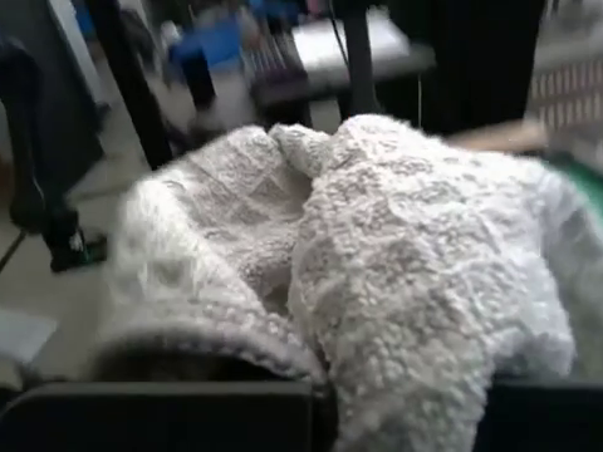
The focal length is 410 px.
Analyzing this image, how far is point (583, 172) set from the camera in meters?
0.77

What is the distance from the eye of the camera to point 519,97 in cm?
221.7

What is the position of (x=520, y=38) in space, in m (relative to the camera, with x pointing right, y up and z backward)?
(1.051, 0.905, -2.048)

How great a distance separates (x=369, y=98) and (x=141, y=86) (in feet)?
1.25

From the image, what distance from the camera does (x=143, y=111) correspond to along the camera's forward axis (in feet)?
2.11

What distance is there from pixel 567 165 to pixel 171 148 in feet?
2.38

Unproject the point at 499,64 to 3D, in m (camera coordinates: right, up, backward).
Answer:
(0.987, 0.810, -2.126)

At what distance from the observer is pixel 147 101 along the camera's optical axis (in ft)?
2.08

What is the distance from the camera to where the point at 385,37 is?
3.849 feet

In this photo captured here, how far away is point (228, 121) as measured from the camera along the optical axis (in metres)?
1.16

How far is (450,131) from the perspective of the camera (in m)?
2.37

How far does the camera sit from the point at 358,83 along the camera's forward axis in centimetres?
72.0

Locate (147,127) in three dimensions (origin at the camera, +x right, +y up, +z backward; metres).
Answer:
(-0.252, 0.161, -0.655)

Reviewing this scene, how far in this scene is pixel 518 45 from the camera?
206.8 centimetres
